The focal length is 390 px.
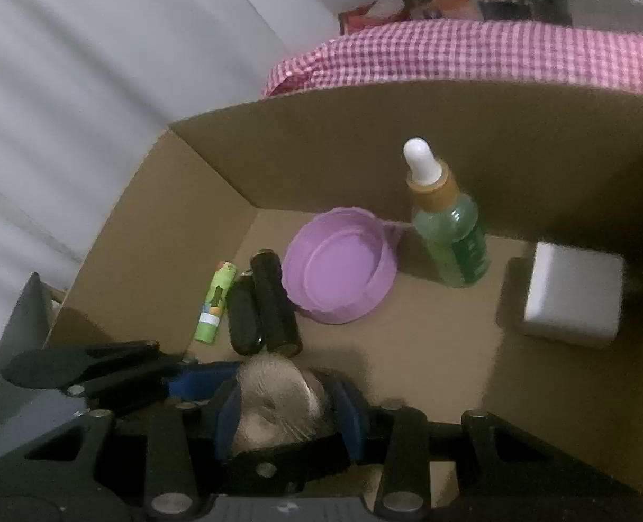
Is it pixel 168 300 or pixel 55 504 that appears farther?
pixel 168 300

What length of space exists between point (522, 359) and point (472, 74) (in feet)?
0.719

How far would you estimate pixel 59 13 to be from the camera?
28.97 inches

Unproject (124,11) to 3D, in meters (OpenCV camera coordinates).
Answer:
(-0.544, -0.739, 0.864)

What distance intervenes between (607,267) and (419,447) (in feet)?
0.464

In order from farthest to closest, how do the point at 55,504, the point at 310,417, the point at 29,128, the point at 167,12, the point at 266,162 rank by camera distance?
the point at 167,12 → the point at 29,128 → the point at 266,162 → the point at 310,417 → the point at 55,504

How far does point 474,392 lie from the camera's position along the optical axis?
0.596 ft

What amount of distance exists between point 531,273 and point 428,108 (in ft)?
0.350

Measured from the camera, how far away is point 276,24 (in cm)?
122.3

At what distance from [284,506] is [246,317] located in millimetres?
214

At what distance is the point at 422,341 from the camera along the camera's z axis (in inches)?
8.26

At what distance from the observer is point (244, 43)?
1.088m

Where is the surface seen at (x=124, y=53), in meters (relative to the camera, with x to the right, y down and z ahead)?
(-0.553, -0.619, 0.923)

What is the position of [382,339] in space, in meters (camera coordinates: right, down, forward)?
(0.035, 0.045, 0.223)

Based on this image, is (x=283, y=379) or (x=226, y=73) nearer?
(x=283, y=379)

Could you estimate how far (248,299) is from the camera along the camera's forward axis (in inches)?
10.64

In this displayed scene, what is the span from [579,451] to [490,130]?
150 mm

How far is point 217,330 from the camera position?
29.1 cm

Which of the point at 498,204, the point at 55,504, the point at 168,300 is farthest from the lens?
the point at 168,300

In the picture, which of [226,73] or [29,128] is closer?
[29,128]

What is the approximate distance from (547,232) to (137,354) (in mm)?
222

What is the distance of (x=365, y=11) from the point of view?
111.7cm

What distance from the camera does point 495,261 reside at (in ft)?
0.685
